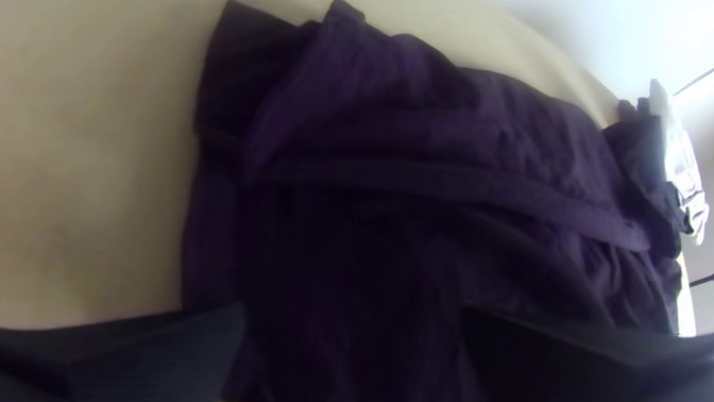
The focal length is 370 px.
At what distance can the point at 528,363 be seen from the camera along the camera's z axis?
70 millimetres

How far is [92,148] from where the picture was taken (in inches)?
5.26

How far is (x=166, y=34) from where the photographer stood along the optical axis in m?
0.17

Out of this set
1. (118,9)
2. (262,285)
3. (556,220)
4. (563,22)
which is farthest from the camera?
(563,22)

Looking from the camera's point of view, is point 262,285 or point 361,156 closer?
point 262,285

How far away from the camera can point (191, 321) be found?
0.07 meters

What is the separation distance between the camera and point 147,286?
0.13 metres

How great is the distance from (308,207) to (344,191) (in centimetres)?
1.9

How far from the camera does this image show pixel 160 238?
0.447 ft

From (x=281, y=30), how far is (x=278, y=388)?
18.5 centimetres

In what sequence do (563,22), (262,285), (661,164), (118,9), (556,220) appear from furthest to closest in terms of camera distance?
(563,22), (661,164), (556,220), (118,9), (262,285)

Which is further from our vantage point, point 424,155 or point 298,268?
point 424,155

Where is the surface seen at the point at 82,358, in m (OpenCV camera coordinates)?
(-0.041, 0.023, 0.039)

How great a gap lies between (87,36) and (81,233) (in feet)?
0.38

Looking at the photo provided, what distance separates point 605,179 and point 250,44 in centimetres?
35.3

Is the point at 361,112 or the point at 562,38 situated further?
the point at 562,38

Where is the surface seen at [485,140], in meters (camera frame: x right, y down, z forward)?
(0.079, -0.038, 0.215)

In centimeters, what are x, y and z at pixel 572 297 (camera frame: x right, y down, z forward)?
(13.1, 5.7, 19.0)

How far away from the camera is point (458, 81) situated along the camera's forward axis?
24.1cm

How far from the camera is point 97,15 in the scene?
15.6 centimetres

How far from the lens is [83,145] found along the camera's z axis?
13.2 centimetres

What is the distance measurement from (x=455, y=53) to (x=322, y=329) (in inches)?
10.55

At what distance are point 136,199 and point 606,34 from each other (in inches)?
34.40
